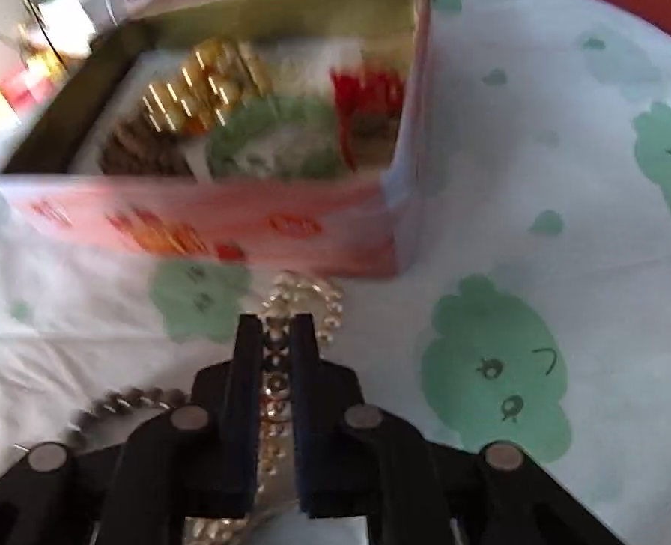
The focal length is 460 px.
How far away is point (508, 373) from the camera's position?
0.132 m

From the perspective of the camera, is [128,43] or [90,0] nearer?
[128,43]

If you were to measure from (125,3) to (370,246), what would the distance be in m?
1.103

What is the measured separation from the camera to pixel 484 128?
188 mm

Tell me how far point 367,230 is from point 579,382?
0.270 feet

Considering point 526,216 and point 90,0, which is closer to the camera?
point 526,216

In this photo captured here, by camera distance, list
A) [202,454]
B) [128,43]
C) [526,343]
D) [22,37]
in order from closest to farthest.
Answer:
[202,454] < [526,343] < [128,43] < [22,37]

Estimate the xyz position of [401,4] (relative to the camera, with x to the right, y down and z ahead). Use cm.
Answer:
(3.9, -13.8, 21.0)

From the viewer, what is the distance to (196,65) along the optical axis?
216mm

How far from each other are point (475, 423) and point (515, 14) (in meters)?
0.220

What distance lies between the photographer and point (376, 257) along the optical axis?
0.151 meters

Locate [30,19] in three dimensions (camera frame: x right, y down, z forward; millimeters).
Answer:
(-929, -769, 1023)

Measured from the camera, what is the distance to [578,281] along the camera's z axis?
0.141 m

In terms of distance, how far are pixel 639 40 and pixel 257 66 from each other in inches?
8.47

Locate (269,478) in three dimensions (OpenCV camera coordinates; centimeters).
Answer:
(-1.8, 6.2, 12.7)

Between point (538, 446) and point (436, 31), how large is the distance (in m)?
0.215

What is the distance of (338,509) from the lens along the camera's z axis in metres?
0.068

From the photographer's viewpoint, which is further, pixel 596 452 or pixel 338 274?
pixel 338 274

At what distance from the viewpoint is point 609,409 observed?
0.116 meters

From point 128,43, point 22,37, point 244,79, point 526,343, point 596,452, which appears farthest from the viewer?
point 22,37

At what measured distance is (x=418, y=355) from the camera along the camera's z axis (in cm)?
14.4

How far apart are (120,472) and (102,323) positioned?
13.3 cm

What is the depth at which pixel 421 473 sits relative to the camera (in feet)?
0.219
